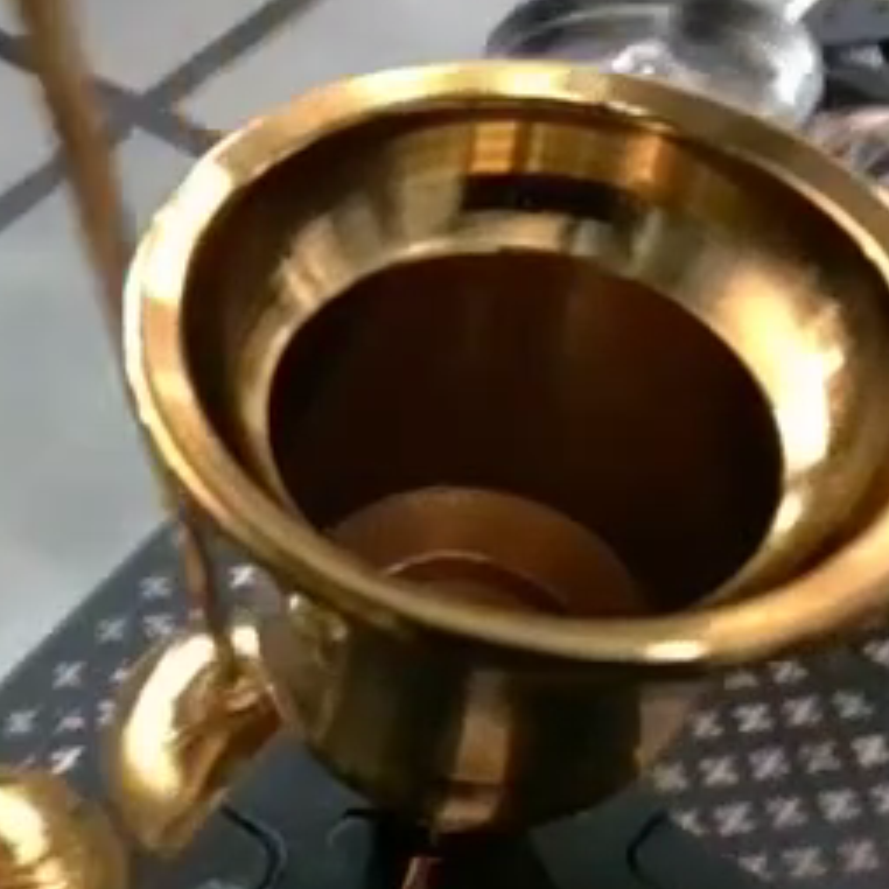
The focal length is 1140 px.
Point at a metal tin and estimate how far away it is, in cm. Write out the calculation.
Position in the image: (691, 33)
Edges: (526, 1), (822, 71)
Span in the image = √((822 − 526)² + (71 − 1)²) = 304 px
True span ≈ 7.1 cm
Depth = focal length × true span / span in the image = 1140 × 7.1 / 304 = 26.6 cm
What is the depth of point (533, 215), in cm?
8.6
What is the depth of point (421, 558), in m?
0.09
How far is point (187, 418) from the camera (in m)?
0.06
